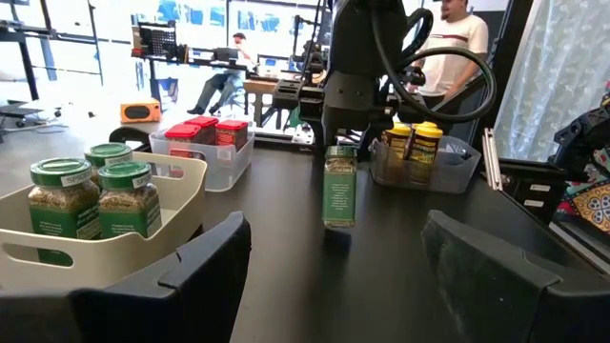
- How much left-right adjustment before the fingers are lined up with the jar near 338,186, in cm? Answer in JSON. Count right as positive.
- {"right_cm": 2.8}
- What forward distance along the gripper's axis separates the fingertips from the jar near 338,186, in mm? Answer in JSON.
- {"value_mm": 261}
